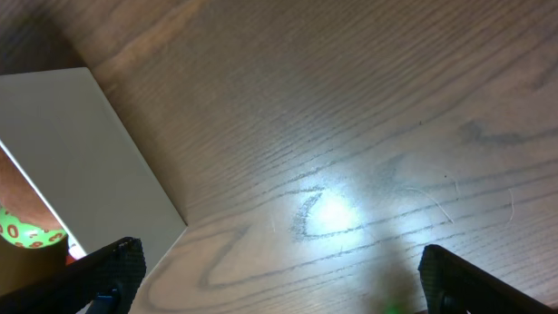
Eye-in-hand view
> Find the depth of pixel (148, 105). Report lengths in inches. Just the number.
10.7
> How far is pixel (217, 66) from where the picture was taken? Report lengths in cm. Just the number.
24.7
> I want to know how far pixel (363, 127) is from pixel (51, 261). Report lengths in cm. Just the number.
38.6
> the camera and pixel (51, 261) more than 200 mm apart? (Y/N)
Y
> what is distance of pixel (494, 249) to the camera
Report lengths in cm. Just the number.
25.7
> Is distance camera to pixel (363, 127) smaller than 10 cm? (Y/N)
N
